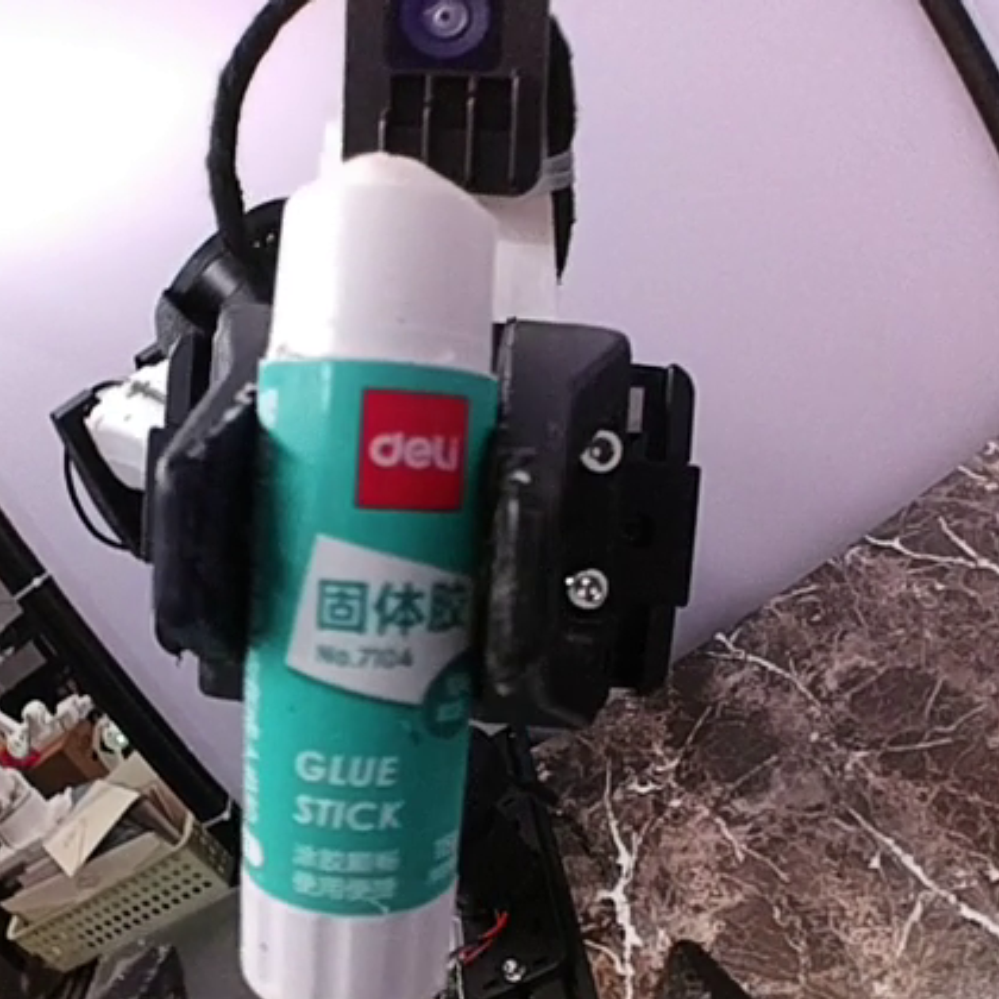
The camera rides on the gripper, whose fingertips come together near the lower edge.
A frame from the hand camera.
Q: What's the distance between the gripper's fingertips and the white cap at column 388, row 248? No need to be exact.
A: 0.08 m
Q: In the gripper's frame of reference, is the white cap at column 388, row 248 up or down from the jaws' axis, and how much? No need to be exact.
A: up 0.08 m
